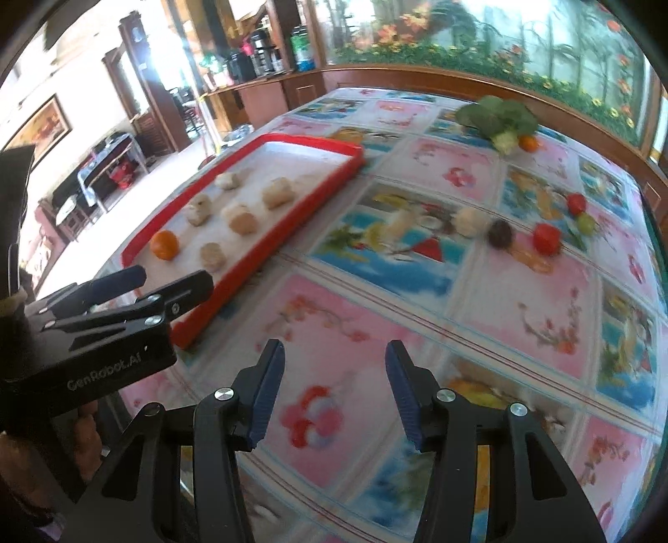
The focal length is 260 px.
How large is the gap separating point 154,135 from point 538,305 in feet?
14.652

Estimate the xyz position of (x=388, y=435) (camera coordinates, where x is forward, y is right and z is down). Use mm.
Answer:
(136, 35, 97)

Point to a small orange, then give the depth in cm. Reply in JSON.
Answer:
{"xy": [527, 143], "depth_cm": 27.9}

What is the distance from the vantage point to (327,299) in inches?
7.98

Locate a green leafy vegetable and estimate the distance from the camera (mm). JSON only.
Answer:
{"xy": [496, 115], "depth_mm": 265}

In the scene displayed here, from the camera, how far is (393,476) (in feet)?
0.391

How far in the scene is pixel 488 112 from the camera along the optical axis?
0.903 ft

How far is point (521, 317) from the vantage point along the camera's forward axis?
0.527 ft

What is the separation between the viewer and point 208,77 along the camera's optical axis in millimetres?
1330

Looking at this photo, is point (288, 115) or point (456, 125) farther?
point (288, 115)

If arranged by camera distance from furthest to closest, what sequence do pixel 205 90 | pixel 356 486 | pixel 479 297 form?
pixel 205 90, pixel 479 297, pixel 356 486

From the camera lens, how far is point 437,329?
0.564 ft

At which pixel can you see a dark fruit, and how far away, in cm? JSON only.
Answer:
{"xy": [499, 234], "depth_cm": 18.8}

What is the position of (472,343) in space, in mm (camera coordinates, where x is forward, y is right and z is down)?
(160, 100, 46)

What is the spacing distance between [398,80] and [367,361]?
1327 millimetres

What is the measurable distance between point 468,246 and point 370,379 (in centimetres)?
14.5

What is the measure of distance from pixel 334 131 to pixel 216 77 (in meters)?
1.752

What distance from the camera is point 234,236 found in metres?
0.264

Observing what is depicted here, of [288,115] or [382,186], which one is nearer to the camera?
[382,186]

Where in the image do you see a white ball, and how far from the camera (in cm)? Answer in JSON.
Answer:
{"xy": [469, 221], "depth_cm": 19.9}

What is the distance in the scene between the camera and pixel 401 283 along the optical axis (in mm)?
199
